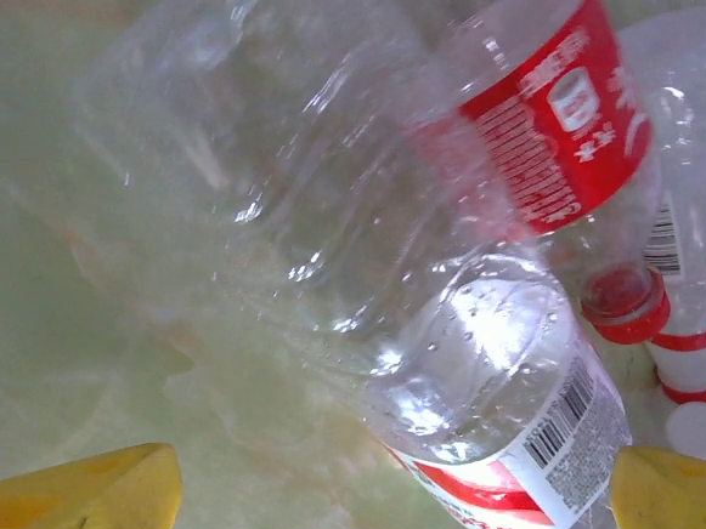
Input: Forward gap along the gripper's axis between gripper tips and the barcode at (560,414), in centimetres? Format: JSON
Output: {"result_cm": 2.0}
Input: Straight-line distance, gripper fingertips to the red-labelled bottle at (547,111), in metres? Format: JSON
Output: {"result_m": 0.083}
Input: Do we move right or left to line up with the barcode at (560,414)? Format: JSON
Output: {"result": "right"}
